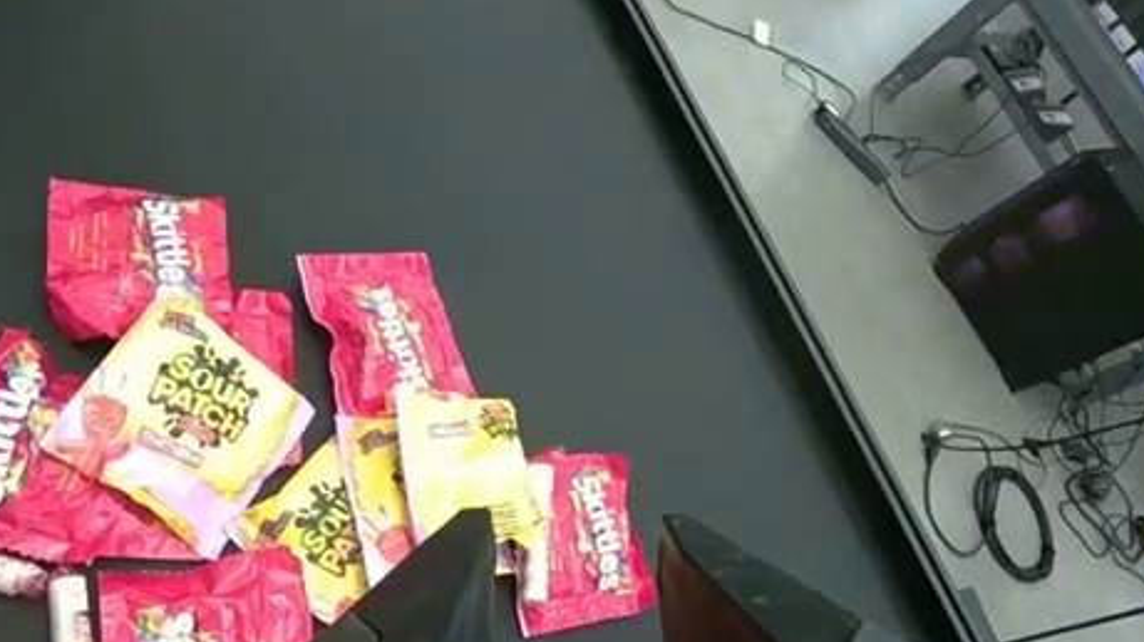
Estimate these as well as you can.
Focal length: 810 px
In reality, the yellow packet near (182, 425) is 0.076m wide.
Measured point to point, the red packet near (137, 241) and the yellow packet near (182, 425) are 0.094m apart.
